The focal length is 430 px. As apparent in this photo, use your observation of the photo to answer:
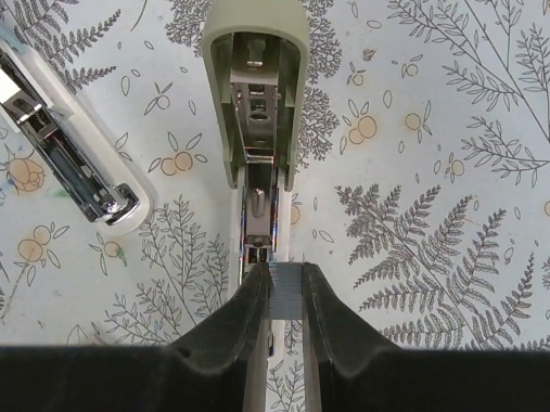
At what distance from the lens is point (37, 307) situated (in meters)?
0.222

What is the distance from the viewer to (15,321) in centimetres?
22.3

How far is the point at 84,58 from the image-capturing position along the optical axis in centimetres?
21.9

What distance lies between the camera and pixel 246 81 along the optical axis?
0.384 feet

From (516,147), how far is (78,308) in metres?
0.244

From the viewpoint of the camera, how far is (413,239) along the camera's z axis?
8.67 inches

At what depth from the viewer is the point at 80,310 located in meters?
0.222

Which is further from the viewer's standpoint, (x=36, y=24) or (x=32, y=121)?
(x=36, y=24)

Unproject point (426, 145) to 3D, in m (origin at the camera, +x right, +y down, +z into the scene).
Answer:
(0.079, -0.031, 0.219)

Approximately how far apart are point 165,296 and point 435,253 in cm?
14.3

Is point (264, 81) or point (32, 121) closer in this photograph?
point (264, 81)

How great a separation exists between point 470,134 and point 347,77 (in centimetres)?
7.1

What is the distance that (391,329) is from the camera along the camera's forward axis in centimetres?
22.1

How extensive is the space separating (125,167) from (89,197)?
0.082 ft

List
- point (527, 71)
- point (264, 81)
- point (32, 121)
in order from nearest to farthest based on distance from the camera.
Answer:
point (264, 81), point (32, 121), point (527, 71)

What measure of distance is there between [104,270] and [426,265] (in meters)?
0.168

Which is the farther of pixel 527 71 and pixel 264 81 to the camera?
pixel 527 71

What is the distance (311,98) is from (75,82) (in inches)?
4.72

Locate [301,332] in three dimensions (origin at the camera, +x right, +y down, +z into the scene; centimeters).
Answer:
(1.4, 6.6, 22.2)

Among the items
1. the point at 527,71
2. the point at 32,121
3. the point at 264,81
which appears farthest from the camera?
the point at 527,71

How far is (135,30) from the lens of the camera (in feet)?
0.718

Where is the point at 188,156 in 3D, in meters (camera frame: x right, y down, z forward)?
(-0.044, -0.025, 0.220)

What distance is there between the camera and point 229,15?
4.21 inches
